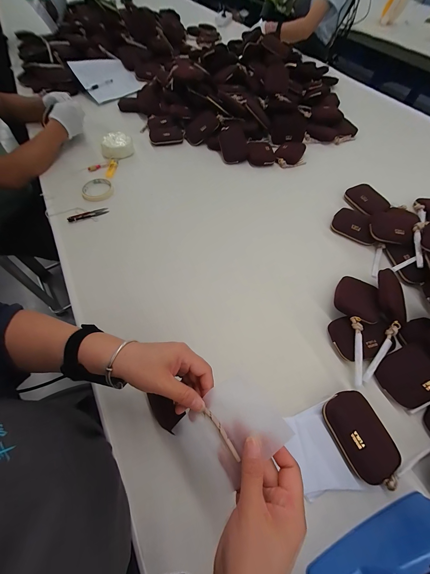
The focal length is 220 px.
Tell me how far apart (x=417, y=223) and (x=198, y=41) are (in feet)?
5.474

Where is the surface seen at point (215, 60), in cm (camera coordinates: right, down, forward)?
(0.2, -93.0, 88.8)

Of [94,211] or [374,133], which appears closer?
[94,211]

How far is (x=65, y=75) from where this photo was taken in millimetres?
843

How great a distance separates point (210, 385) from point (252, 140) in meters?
0.847

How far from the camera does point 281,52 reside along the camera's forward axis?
0.897 meters

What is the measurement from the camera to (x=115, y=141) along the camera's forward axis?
2.396ft

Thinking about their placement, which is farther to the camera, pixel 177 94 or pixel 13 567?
pixel 177 94

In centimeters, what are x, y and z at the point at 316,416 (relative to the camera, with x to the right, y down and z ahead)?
(17.3, 22.1, 36.9)

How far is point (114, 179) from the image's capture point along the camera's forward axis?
69.6 cm

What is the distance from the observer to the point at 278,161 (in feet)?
2.374

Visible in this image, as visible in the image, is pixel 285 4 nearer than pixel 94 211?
No

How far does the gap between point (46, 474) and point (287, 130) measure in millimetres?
1032

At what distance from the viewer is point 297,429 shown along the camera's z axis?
363 mm

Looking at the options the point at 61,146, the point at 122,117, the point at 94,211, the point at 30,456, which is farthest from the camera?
the point at 122,117

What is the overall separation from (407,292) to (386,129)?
880 millimetres

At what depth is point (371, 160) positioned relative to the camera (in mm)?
771

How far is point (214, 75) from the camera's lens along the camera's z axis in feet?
3.047

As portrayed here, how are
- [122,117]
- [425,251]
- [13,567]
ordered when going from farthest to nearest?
[122,117] > [425,251] > [13,567]

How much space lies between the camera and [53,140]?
72.3 centimetres

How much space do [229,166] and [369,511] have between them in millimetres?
864

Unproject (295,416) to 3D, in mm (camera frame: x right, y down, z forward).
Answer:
(139, 222, 372)

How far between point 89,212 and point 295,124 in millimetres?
759
